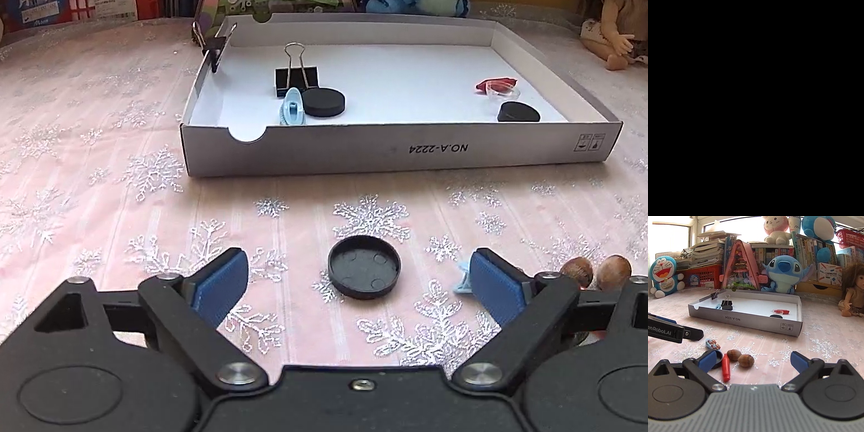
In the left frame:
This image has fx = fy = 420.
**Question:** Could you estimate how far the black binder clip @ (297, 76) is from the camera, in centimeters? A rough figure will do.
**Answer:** ~32 cm

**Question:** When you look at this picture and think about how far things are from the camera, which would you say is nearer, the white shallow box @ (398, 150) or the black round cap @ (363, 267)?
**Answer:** The black round cap

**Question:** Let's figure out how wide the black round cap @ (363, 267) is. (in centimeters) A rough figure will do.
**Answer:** ~3 cm

